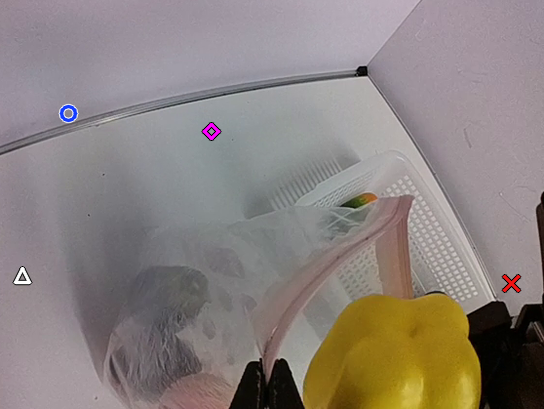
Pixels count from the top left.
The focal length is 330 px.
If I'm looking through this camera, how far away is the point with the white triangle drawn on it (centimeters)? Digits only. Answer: 34.0
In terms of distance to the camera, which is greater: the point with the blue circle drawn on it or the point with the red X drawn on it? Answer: point with the red X drawn on it
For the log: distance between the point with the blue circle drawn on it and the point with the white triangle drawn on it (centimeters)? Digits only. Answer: 25.4
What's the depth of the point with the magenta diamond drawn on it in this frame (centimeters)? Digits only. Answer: 53.2
